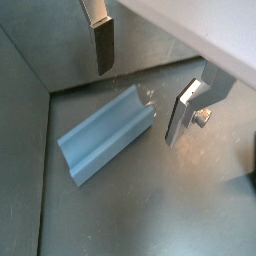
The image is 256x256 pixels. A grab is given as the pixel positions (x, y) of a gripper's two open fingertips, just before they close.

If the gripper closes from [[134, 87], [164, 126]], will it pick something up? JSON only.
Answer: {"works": false, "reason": "slips"}

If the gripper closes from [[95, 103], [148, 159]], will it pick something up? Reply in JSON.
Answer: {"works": true}

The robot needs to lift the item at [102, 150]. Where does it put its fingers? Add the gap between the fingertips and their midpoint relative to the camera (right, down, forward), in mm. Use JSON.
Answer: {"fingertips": [[93, 107], [129, 172]], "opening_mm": 81, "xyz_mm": [-18, 6, 180]}

